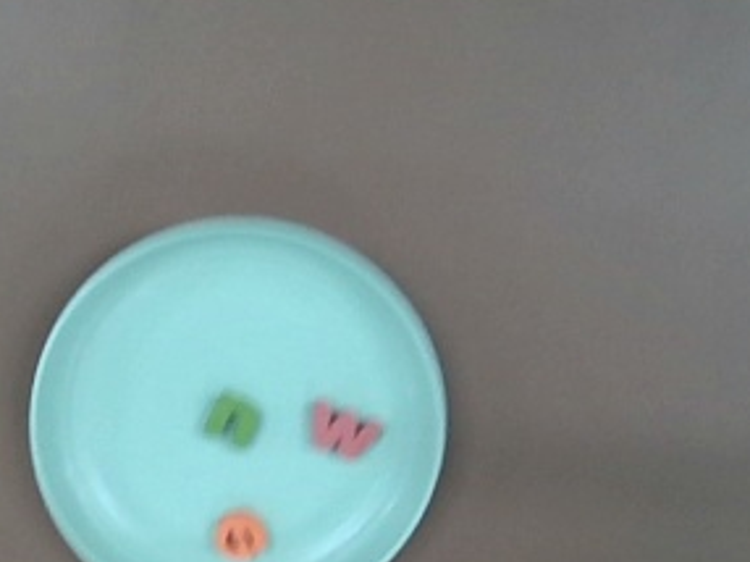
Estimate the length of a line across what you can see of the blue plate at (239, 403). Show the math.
Real size ≈ 19.8 cm
Edges: (30, 422), (444, 422)
Apparent size = 444 − 30 = 414 px
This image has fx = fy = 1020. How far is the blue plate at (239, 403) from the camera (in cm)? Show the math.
Depth = focal length × real size / apparent size = 1020 × 19.8 / 414 = 48.8 cm
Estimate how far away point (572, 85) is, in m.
0.47
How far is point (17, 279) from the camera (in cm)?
49.6
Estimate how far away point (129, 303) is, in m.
0.49
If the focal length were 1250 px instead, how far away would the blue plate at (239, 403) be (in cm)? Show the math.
Depth = focal length × real size / apparent size = 1250 × 19.8 / 414 = 59.8 cm
